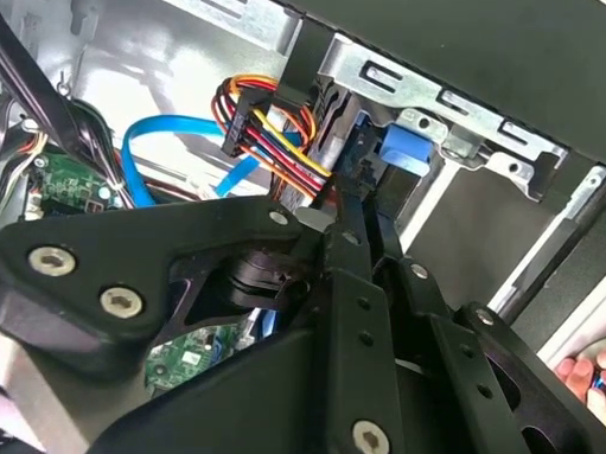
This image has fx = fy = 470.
<question>Please tell me the depth of the spot at pixel x=187, y=227 as seen from the camera.</question>
<answer>around 9.3 centimeters</answer>
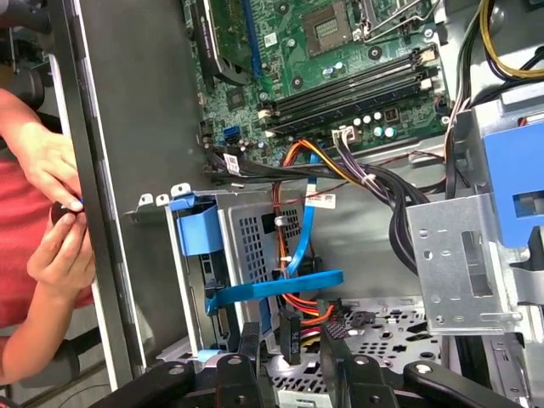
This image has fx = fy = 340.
<question>Please tell me the depth of the spot at pixel x=494, y=30 as seen from the camera.</question>
<answer>around 25.9 centimeters</answer>
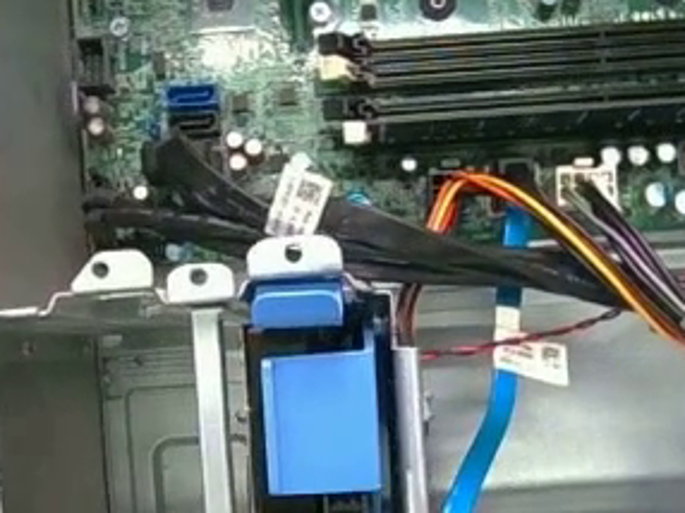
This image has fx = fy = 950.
<question>Please tell me the depth of the spot at pixel x=180, y=34 as seen from the camera.</question>
<answer>around 32.7 centimeters</answer>
